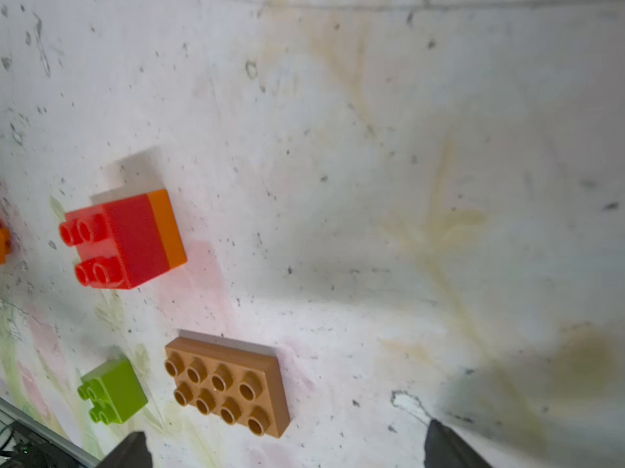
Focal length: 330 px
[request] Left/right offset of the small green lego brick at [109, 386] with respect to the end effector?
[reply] 11.1 cm to the left
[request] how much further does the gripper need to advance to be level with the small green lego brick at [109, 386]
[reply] 8.7 cm
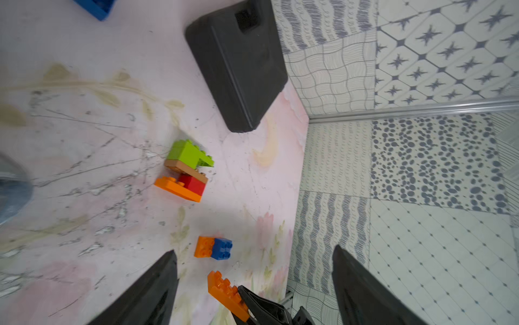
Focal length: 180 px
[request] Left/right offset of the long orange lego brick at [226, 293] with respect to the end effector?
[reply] 3.7 cm to the left
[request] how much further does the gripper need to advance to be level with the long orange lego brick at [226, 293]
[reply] 6.8 cm
